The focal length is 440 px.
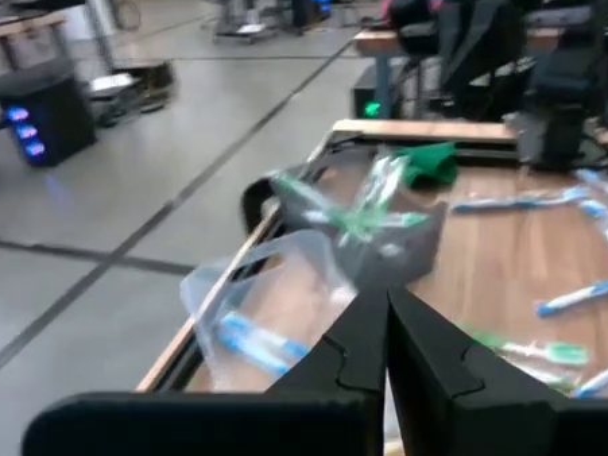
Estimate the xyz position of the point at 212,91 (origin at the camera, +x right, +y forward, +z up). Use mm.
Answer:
(-856, 4264, 1297)

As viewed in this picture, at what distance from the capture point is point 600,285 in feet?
1.392

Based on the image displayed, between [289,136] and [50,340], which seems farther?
[289,136]

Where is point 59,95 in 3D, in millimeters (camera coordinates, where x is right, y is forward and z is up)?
(-1658, 3158, 908)

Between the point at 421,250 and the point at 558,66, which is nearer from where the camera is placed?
the point at 421,250

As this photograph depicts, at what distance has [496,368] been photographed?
2.44 inches

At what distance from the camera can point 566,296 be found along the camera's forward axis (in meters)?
0.420

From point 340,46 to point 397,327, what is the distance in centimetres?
556.1

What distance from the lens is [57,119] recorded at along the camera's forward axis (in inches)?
124.35

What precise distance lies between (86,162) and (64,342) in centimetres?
182.3

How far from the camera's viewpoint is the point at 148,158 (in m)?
3.107

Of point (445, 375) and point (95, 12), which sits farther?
point (95, 12)

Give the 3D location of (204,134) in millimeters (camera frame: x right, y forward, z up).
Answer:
(-734, 3363, 699)

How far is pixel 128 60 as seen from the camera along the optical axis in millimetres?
4678

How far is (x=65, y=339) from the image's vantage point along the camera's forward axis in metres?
1.710

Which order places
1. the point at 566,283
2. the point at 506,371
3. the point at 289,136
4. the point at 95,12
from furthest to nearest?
the point at 95,12, the point at 289,136, the point at 566,283, the point at 506,371

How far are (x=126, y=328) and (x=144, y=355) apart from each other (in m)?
0.186

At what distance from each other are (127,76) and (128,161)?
4.934 feet

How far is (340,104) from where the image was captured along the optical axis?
3.579 metres

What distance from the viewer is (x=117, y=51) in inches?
195.07

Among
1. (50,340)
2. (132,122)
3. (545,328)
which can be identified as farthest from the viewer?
(132,122)

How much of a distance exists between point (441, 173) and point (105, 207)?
235.5 cm

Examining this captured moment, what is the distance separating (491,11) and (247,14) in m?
6.055
